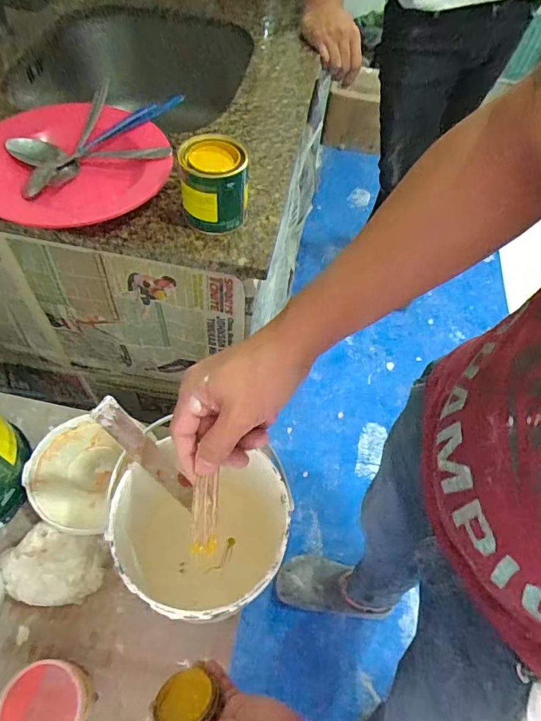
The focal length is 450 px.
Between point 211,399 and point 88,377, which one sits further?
point 88,377

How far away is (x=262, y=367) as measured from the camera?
35.1 centimetres

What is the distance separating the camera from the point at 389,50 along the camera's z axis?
1011 mm

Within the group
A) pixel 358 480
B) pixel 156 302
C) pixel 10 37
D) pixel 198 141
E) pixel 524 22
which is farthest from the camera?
pixel 358 480

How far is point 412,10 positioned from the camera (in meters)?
0.926

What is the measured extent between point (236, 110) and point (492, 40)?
29.03 inches

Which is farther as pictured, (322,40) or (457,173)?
(322,40)

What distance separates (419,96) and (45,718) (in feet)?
4.292

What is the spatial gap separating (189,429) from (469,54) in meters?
1.104

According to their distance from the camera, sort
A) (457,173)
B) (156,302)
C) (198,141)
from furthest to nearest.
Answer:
(156,302) → (198,141) → (457,173)

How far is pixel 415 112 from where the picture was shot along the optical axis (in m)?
1.114

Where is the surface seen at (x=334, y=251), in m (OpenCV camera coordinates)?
(0.249, -0.431, 1.774)

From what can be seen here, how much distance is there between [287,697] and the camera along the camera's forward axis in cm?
104.6

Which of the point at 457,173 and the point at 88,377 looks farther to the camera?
the point at 88,377

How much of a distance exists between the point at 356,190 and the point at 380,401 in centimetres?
111.9

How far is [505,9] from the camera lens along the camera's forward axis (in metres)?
0.939

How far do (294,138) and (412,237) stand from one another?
33.4cm

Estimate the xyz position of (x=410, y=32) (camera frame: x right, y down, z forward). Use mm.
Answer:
(301, -708, 961)

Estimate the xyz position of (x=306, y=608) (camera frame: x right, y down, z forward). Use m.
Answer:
(0.088, 0.607, 1.138)

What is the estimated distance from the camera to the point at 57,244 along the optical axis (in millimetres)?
515

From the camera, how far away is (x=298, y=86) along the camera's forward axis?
0.697 meters

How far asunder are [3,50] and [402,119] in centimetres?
87.3

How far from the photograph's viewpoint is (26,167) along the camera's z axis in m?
0.516
